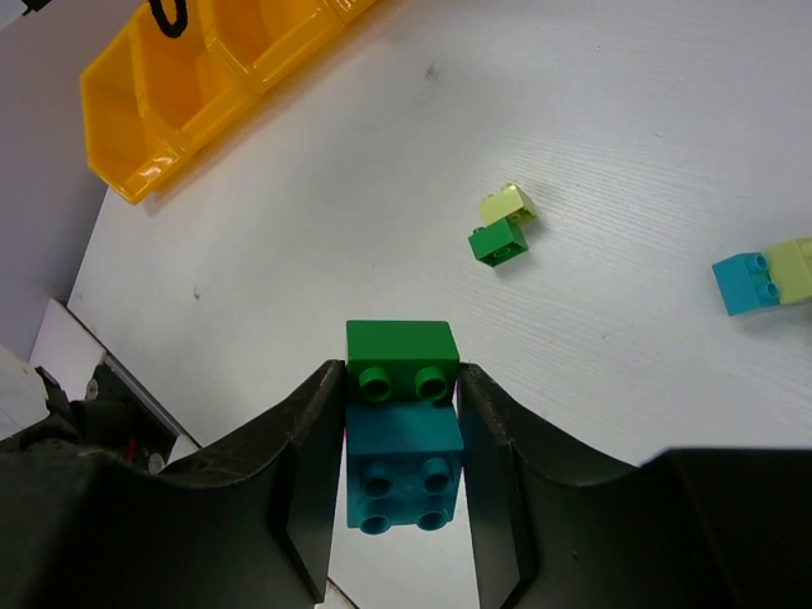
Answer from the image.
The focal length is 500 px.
Q1. Planning a pinch grasp on the green brick at <399, 360>: how wide is it?
A1. 1.2 in

Q2. The yellow-green brick at <791, 259> — depth?
A2. 10.3 in

Q3. What distance is the blue brick at <404, 447> from the camera at?
A3. 5.1 in

